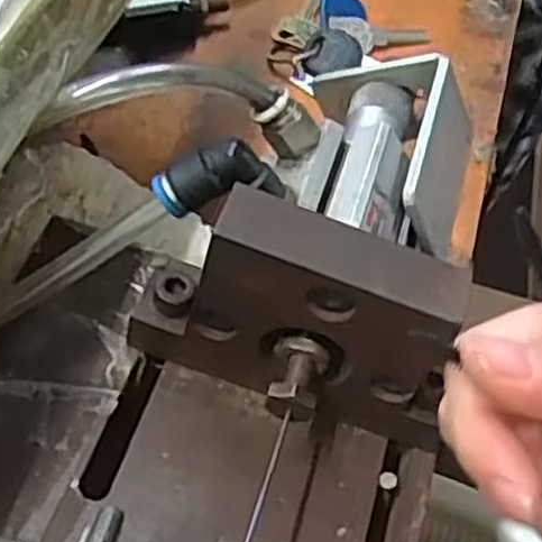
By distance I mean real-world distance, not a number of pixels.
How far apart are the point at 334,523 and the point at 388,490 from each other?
0.072 feet

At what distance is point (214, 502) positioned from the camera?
25.5 centimetres

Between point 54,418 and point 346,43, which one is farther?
point 346,43

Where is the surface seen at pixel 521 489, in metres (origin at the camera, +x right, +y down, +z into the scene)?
(0.053, 0.046, 0.177)

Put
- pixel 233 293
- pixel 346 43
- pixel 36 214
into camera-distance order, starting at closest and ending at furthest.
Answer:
pixel 233 293
pixel 36 214
pixel 346 43

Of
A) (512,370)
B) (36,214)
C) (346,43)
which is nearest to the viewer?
(512,370)

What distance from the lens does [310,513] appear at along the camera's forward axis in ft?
0.850

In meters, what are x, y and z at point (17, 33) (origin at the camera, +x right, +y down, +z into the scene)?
(-0.066, -0.063, 0.237)

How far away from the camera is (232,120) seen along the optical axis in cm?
43.1

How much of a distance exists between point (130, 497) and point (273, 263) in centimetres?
8.2

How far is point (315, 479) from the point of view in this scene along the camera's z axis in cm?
26.6

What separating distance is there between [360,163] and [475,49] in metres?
0.222

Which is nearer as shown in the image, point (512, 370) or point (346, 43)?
point (512, 370)

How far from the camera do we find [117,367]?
27.4 centimetres

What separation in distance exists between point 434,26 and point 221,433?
293 millimetres

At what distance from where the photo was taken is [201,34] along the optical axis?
0.472 meters

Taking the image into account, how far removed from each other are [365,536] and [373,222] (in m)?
0.095

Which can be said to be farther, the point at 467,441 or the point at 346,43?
the point at 346,43

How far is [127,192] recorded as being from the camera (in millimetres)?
343

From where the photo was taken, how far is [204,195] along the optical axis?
0.242 meters

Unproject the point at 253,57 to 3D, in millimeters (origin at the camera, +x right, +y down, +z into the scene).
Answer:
(-8, -112, 454)

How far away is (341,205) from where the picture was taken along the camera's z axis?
25.3cm

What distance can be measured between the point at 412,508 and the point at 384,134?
119mm
